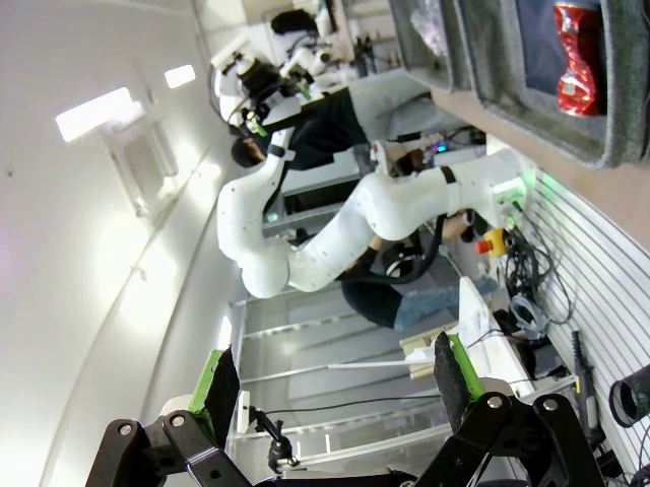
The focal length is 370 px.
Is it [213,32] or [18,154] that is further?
[213,32]

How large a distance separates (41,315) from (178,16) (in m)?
4.533

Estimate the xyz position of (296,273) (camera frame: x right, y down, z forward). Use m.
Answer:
(-0.062, 0.047, 0.887)

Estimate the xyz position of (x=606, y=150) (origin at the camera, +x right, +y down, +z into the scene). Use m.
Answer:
(0.247, -0.090, 0.245)

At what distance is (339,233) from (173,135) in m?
3.308

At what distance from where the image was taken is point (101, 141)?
7.554 ft

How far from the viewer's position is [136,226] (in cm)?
258.7

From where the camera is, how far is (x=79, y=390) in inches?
63.60

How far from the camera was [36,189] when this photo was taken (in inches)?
63.50

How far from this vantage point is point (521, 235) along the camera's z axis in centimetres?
81.3

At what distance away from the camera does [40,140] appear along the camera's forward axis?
5.494 feet

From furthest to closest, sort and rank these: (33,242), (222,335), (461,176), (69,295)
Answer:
1. (222,335)
2. (69,295)
3. (33,242)
4. (461,176)

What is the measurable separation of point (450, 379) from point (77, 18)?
3.386 metres

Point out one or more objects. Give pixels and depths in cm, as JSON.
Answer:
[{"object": "red can", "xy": [579, 56], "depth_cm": 26.4}]

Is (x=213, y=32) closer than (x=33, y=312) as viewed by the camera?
No

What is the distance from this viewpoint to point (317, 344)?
12.517ft

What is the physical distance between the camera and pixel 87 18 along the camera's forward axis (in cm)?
218.7

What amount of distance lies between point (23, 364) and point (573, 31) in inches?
82.86
